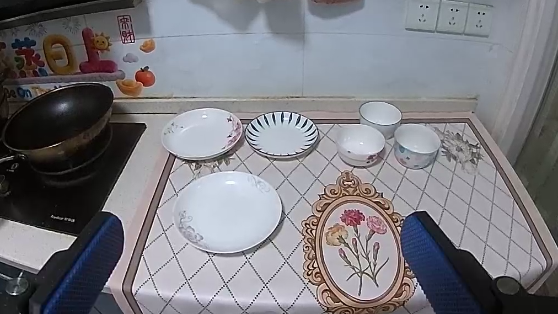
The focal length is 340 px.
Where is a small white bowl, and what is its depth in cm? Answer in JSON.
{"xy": [361, 144], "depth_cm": 78.0}
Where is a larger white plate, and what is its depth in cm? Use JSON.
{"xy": [226, 212], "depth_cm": 66.0}
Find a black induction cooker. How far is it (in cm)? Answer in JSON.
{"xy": [15, 192], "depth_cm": 67.8}
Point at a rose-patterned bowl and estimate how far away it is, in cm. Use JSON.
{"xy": [416, 142], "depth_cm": 75.7}
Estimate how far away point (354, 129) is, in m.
0.82
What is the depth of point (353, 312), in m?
0.49
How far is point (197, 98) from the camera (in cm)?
95.3
